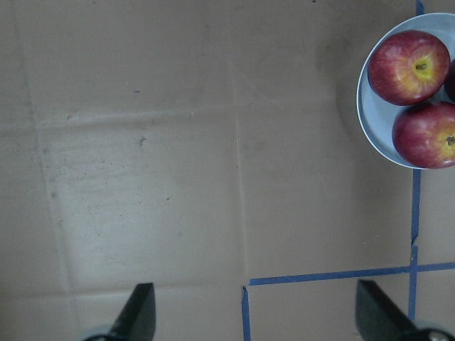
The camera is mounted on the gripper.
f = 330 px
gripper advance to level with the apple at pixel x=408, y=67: 19.3 centimetres
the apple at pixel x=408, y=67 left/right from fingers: right 17.0 centimetres
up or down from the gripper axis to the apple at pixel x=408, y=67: up
